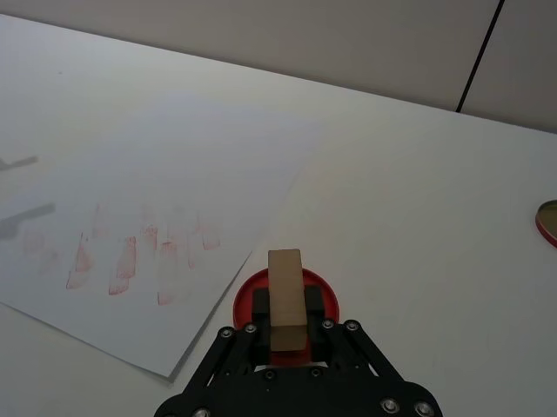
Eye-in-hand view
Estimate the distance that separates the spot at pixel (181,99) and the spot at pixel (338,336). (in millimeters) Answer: 361
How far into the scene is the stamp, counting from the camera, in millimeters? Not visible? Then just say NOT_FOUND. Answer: 170
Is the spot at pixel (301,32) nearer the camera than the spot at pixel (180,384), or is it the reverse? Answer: spot at pixel (180,384)
